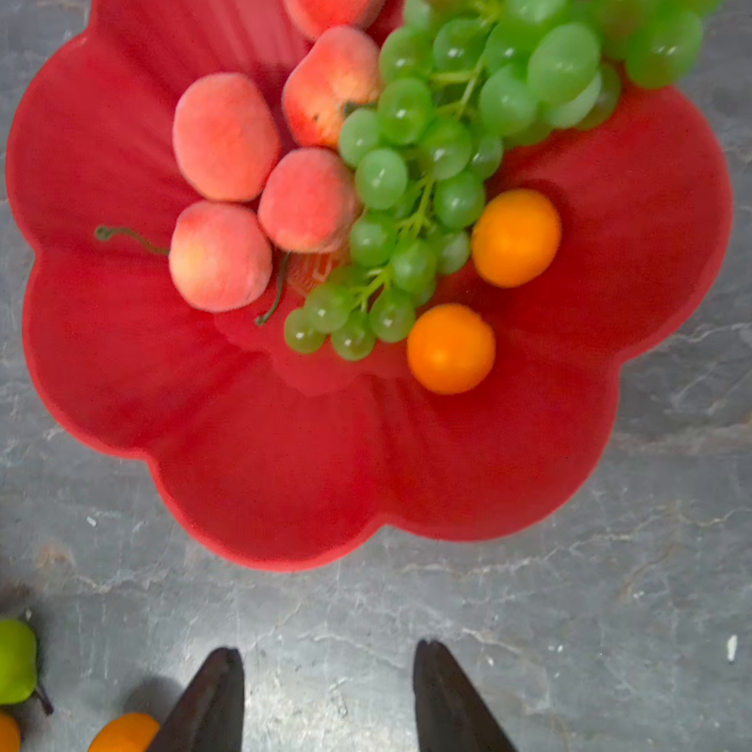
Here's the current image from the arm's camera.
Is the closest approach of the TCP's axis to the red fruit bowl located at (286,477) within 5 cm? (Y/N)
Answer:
Y
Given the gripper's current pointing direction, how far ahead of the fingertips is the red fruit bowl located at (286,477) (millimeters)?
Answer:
86
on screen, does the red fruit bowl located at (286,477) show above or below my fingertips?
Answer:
above
